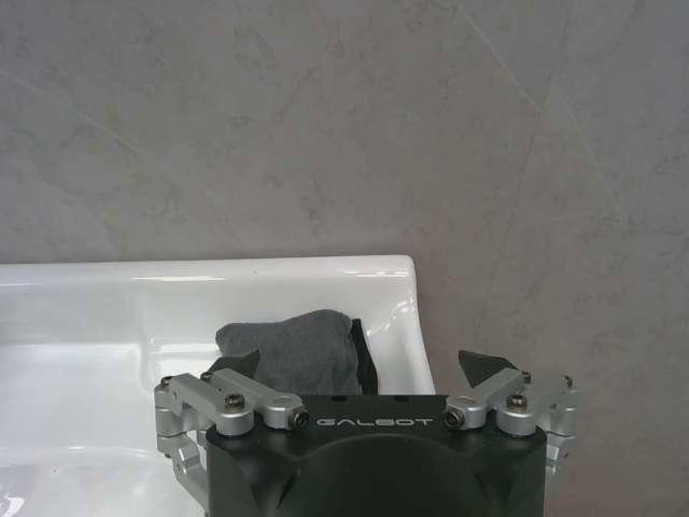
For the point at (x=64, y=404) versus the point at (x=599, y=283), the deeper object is the point at (x=599, y=283).
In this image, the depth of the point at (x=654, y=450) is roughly 60.7 cm.
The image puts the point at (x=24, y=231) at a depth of 31.3 cm.
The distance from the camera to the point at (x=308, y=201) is 31.5 cm.
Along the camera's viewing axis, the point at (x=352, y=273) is 33.4 cm out.
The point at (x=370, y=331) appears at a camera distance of 32.5 cm.
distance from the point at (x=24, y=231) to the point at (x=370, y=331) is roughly 27.4 cm
